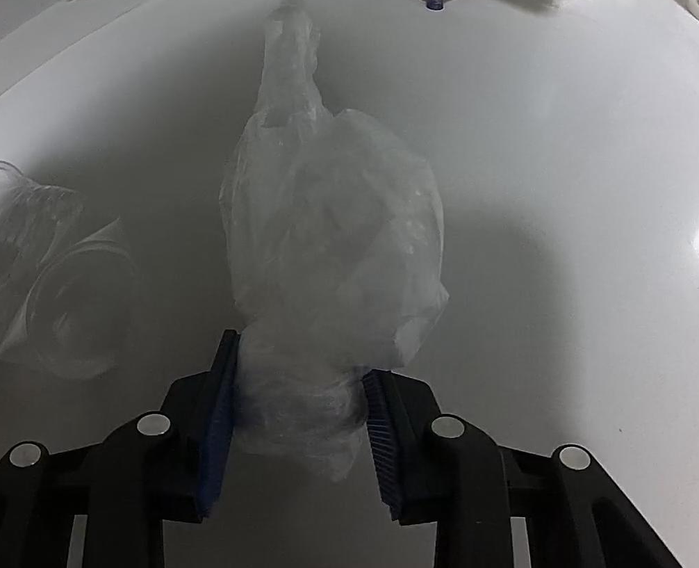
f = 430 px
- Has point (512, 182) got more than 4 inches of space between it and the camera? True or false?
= True.
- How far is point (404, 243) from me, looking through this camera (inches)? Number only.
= 3.6
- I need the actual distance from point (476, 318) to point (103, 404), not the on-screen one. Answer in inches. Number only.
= 5.5
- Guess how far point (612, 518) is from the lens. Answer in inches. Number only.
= 2.2
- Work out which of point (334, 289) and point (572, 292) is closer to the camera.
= point (334, 289)
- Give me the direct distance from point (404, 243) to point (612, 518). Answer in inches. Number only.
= 2.8
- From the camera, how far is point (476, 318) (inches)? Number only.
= 5.7
